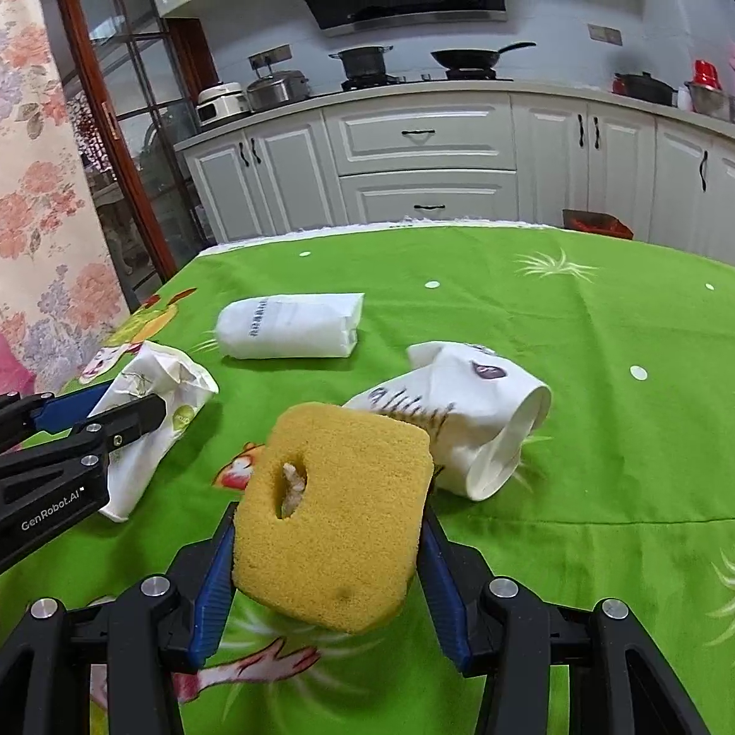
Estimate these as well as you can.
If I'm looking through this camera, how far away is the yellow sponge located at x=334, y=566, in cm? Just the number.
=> 9.5
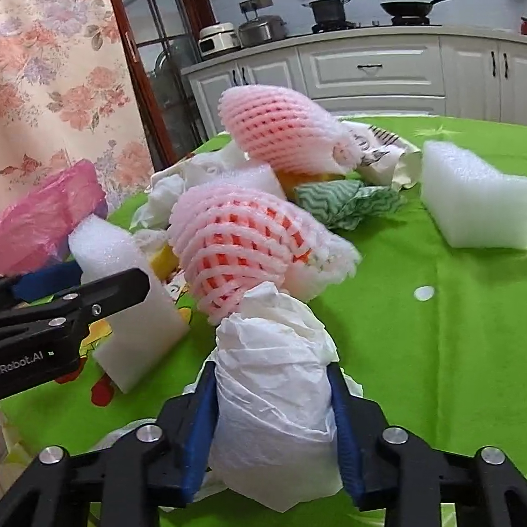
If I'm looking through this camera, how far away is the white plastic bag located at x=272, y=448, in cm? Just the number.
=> 9.6
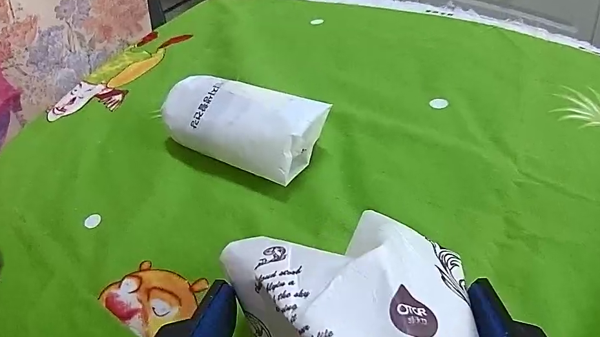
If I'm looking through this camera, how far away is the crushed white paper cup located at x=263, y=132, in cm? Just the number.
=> 17.6
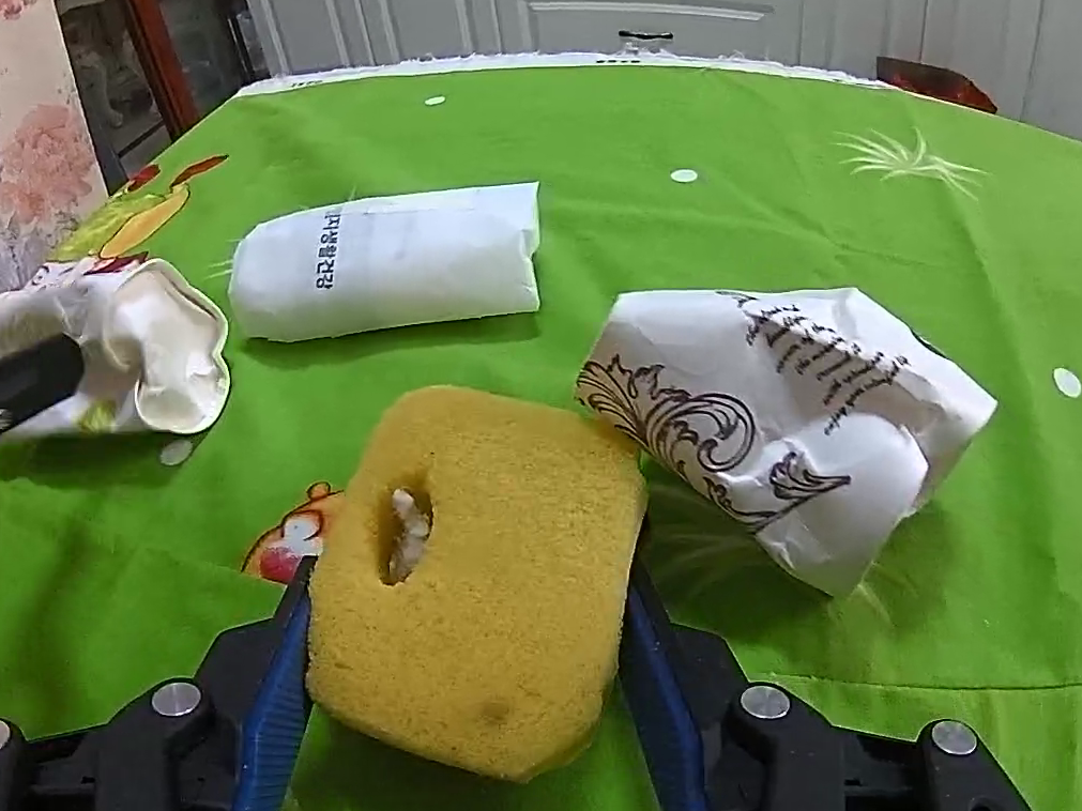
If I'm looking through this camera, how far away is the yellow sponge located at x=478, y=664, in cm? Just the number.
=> 9.5
